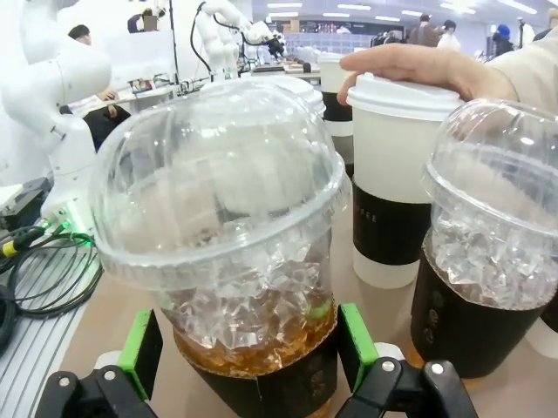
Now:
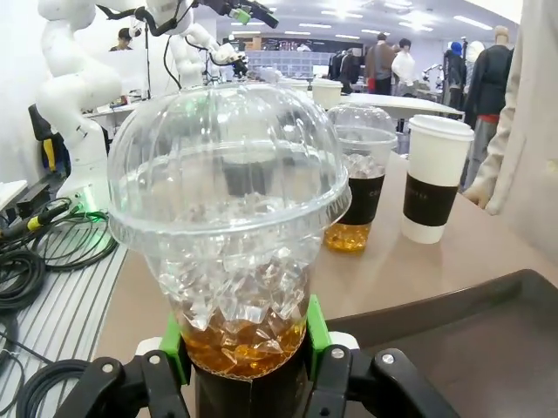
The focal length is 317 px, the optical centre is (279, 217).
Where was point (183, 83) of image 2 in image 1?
[213, 66]
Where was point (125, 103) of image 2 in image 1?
[150, 88]
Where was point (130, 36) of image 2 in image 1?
[155, 16]
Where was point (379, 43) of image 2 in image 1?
[423, 24]
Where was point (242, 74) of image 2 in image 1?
[279, 55]
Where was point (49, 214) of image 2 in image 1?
[25, 239]
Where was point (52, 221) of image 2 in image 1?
[31, 246]
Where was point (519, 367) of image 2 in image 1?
out of view
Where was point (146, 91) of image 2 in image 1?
[173, 74]
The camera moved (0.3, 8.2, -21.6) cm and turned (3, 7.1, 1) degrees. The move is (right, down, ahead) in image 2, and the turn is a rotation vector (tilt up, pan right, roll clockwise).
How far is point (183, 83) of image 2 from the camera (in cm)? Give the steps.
In image 1: (213, 66)
Lens distortion: too large to triangulate
Depth ≈ 229.1 cm
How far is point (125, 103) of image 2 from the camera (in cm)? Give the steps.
In image 1: (150, 88)
Lens distortion: too large to triangulate
Depth ≈ 212.2 cm
